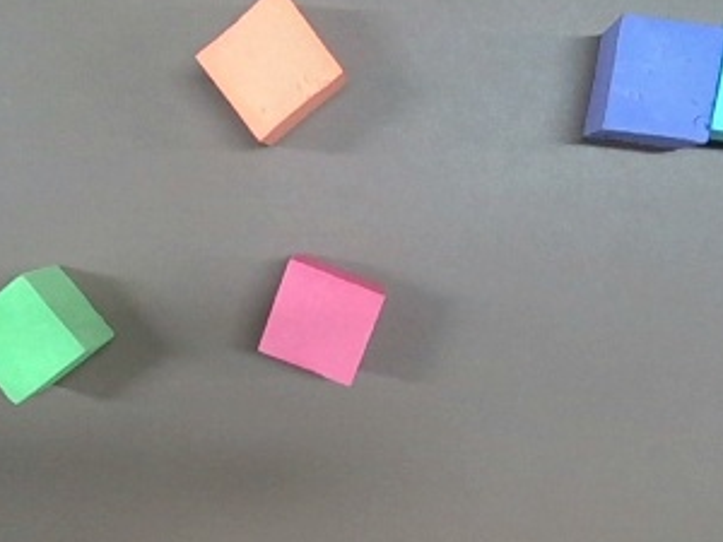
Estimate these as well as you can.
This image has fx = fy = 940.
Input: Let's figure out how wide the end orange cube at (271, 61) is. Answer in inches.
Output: 2.4 inches.
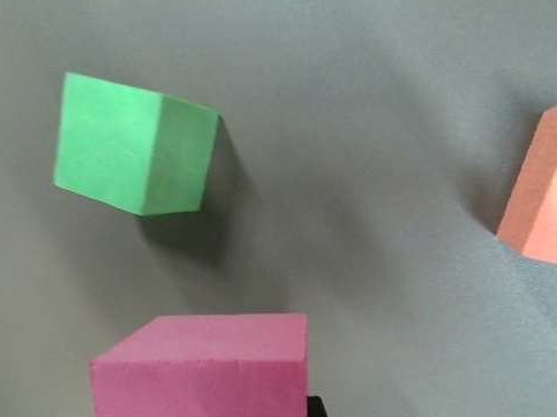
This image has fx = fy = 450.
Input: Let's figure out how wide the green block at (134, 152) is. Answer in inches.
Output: 2.3 inches.
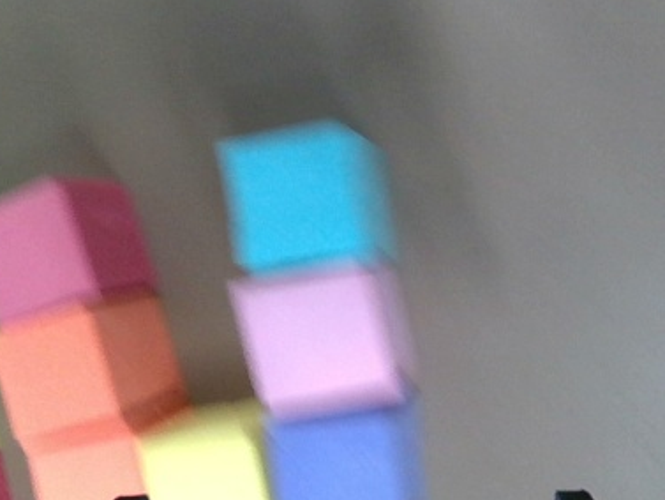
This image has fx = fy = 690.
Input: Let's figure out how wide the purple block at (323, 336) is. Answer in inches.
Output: 2.5 inches.
